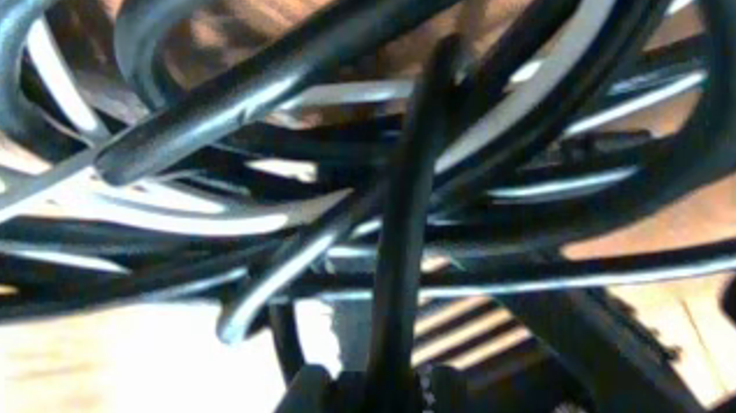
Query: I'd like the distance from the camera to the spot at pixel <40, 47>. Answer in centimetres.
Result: Around 8.5 cm
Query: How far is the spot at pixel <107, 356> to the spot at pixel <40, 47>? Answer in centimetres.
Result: Around 18.2 cm
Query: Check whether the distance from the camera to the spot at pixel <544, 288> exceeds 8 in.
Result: No
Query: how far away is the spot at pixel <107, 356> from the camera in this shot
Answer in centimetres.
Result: Around 24.9 cm
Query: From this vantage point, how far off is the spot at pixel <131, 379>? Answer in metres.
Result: Around 0.291 m
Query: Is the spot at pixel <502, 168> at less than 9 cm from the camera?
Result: No
